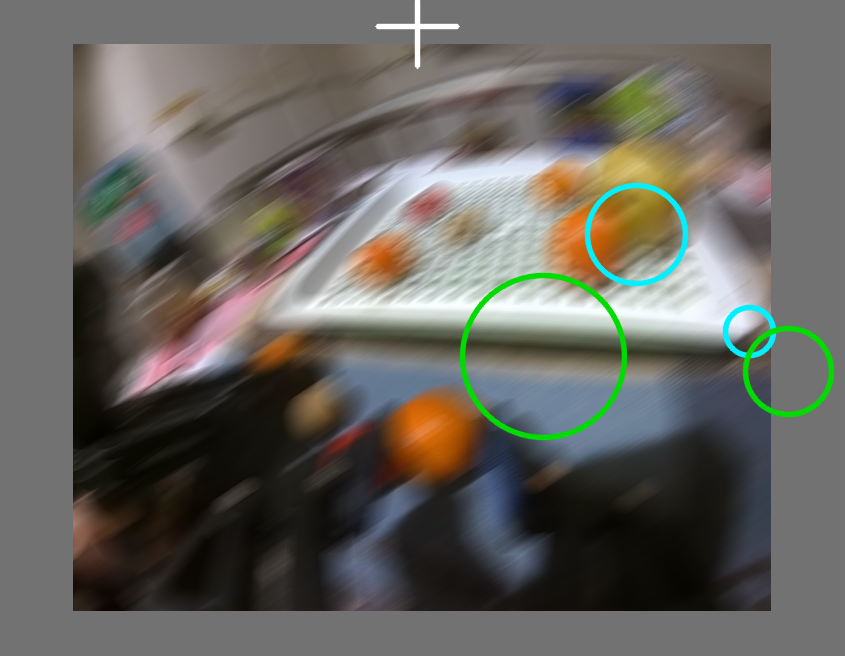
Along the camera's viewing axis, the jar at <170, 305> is 32.2 centimetres out.
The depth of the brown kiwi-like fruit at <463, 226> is 21.9 centimetres.
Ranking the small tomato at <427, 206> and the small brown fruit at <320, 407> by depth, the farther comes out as the small tomato.
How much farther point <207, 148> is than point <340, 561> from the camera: 58.5 centimetres.
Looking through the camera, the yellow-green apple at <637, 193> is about 12.7 centimetres away.
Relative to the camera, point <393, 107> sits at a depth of 48.0 centimetres.
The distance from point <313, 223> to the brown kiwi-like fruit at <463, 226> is 30.4 centimetres.
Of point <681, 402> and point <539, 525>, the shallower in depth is point <539, 525>.
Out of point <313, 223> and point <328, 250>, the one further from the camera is point <313, 223>.
